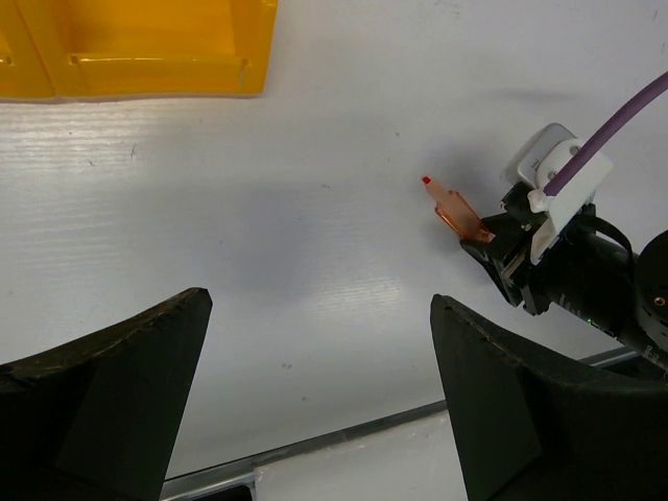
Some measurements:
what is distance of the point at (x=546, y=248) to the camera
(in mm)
263 millimetres
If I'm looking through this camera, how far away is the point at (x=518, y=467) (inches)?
3.1 inches
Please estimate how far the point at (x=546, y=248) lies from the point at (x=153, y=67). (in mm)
264 millimetres
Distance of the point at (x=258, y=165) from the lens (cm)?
31.2 centimetres
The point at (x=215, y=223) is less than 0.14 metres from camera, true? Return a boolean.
false
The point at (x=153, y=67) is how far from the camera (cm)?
23.4 centimetres
